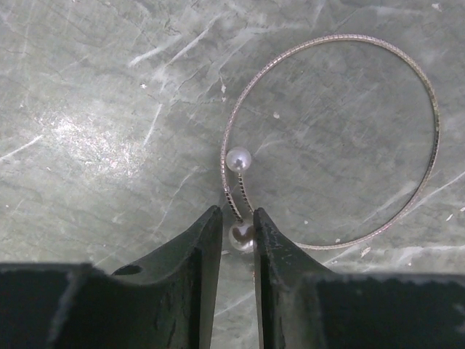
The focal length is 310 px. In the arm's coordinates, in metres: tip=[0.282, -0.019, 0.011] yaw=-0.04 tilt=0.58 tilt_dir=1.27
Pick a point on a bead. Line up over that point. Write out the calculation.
Bead: pixel (238, 159)
Where the gripper would land: (234, 206)
Gap right in the image ≈ 0.001 m
Gap up in the image ≈ 0.025 m
Image right, in the arm's axes = (cos(yaw), sin(yaw)) = (cos(-0.04), sin(-0.04)) = (0.999, -0.040)
Image up, in the arm's axes = (-sin(yaw), cos(yaw)) = (0.040, 0.999)
Move = gap right * image right + gap up * image up = 0.001 * (0.999, -0.040) + 0.025 * (0.040, 0.999) = (0.002, 0.025) m
Target = tip + move = (0.282, -0.019) + (0.002, 0.025) = (0.284, 0.006) m
Length of the move = sqrt(0.002^2 + 0.025^2) = 0.025 m
Already lined up (within 0.02 m)? 0.025 >= 0.02, so no
